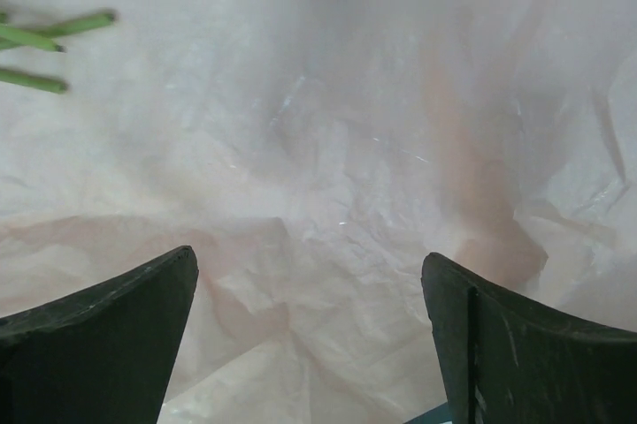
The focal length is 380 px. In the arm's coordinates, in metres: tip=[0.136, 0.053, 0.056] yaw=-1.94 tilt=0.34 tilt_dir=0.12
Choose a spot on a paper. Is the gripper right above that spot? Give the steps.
Paper: pixel (322, 139)
Where the gripper would land: (326, 196)
Offset right in the picture ≈ -0.001 m
Offset up in the picture ≈ 0.030 m
Picture right, in the arm's axes = (cos(yaw), sin(yaw)) = (cos(-1.94), sin(-1.94)) = (-0.361, -0.933)
Picture up, in the arm's axes = (-sin(yaw), cos(yaw)) = (0.933, -0.361)
Move = offset right × picture right + offset up × picture up = -0.001 × (-0.361, -0.933) + 0.030 × (0.933, -0.361) = (0.028, -0.010) m
Goal = tip + move = (0.136, 0.053) + (0.028, -0.010) = (0.164, 0.043) m
Distance to move = √(0.028² + (-0.010)²) = 0.030 m
Lined up (within 0.02 m)? 0.030 ≥ 0.02, so no
